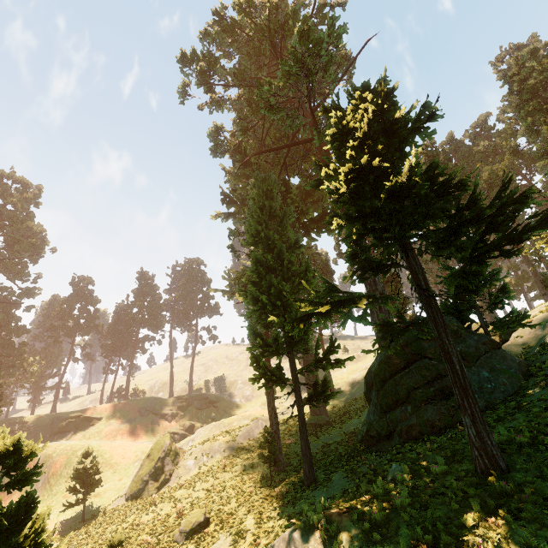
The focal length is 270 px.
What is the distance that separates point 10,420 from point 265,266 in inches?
2517

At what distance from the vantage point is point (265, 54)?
3134 cm

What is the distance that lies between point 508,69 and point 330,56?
41.7 metres

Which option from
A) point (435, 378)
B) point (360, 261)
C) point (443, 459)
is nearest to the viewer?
point (443, 459)

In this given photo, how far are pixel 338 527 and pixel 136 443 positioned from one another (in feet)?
152

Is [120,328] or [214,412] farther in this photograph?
[120,328]

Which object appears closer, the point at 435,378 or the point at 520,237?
the point at 520,237

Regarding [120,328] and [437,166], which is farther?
[120,328]

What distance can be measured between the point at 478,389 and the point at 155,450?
3027 centimetres

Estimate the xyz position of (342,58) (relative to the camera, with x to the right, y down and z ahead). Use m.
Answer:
(8.42, -26.65, 33.91)

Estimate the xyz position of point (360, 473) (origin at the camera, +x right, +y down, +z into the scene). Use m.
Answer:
(4.43, 10.14, 13.96)

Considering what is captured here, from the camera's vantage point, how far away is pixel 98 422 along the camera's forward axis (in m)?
48.8

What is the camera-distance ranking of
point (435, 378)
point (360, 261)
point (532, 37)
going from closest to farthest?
1. point (360, 261)
2. point (435, 378)
3. point (532, 37)

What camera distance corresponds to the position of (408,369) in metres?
15.9

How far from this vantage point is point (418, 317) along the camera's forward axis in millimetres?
10820

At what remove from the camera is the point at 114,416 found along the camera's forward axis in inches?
1981

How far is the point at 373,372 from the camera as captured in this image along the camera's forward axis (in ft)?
58.1

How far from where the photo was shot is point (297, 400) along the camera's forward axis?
62.0 ft

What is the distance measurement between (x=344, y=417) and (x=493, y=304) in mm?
18585

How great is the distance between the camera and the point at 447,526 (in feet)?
21.3

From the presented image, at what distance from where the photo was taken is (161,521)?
19.5 meters

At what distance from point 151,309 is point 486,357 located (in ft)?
211

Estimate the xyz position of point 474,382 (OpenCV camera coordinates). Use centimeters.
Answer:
(1029, 555, 1404)
